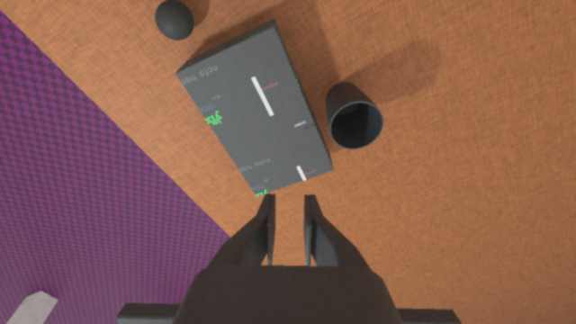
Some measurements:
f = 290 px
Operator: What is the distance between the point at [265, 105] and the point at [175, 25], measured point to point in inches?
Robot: 5
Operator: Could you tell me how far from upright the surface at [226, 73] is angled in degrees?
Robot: 90
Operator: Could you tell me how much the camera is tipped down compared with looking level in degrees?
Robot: 55
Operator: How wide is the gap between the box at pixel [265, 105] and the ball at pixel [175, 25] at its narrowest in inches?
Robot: 1
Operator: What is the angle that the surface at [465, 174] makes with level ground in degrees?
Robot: 0
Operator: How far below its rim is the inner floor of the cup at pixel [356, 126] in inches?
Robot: 3
